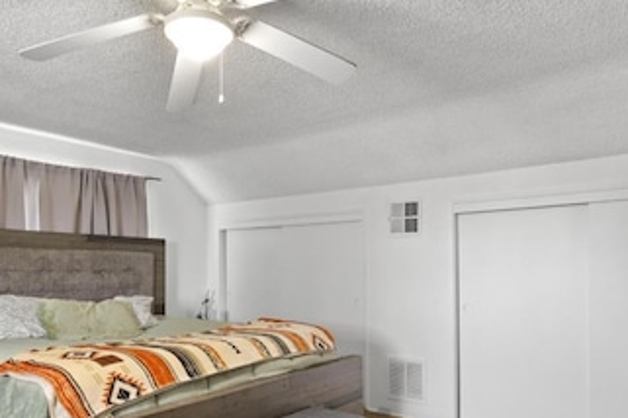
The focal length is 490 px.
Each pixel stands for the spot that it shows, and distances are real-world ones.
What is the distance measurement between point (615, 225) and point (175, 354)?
3017 millimetres

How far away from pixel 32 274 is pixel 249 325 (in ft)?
6.12

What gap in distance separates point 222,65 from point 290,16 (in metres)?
0.57

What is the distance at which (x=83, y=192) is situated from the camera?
435 cm

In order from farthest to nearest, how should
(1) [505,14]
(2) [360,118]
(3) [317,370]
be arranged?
(2) [360,118]
(3) [317,370]
(1) [505,14]

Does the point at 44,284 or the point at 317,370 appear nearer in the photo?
the point at 317,370

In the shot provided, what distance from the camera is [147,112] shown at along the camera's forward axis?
11.8 feet

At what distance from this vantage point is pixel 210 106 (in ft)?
11.5

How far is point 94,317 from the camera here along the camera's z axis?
365 cm

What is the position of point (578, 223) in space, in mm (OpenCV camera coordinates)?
(1922, 133, 3627)

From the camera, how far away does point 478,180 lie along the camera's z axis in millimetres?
4034

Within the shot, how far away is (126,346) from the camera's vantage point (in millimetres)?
2409

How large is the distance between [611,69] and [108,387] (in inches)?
118

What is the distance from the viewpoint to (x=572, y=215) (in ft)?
12.0

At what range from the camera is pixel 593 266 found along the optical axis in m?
3.47

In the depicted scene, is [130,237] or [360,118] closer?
[360,118]

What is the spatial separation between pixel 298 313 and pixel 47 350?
9.17 feet

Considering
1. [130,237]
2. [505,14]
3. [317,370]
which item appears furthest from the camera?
[130,237]

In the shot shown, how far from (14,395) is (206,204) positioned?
3695 millimetres

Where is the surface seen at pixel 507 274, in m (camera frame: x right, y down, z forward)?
(1.53, 0.54, 3.87)

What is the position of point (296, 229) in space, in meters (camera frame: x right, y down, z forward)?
(-0.18, 0.25, 5.08)

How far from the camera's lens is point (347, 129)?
3.94m

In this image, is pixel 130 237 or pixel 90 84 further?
pixel 130 237
